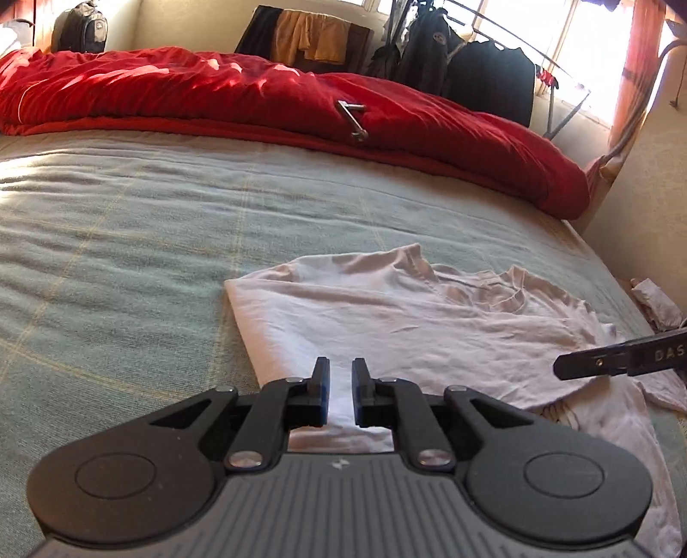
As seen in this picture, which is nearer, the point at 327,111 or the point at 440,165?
the point at 327,111

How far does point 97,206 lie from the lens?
0.290 meters

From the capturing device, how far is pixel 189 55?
0.637 m

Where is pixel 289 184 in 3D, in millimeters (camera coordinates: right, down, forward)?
(-69, -143, 416)

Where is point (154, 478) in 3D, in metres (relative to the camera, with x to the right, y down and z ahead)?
(-0.037, 0.038, 0.048)

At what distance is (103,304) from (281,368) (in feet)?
0.513

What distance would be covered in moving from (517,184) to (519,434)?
0.779 m

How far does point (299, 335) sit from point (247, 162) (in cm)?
33.9

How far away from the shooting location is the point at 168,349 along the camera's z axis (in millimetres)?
195

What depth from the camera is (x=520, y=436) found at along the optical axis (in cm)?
6.1

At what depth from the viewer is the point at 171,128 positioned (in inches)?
19.54

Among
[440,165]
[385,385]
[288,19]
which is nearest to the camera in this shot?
[385,385]

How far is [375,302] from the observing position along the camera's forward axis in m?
0.267

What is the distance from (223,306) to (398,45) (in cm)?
191.0

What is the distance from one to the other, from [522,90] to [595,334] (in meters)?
1.684

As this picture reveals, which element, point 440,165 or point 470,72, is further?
point 470,72

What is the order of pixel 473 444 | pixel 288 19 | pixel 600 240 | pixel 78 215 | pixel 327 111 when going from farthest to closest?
pixel 600 240, pixel 288 19, pixel 327 111, pixel 78 215, pixel 473 444

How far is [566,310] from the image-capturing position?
12.97 inches

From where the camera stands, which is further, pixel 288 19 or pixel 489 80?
pixel 489 80

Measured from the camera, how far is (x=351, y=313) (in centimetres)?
25.3

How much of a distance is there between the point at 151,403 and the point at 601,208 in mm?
2313

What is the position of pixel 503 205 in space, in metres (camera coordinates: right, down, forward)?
(0.334, -0.173, 0.576)

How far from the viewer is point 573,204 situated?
69.5 centimetres
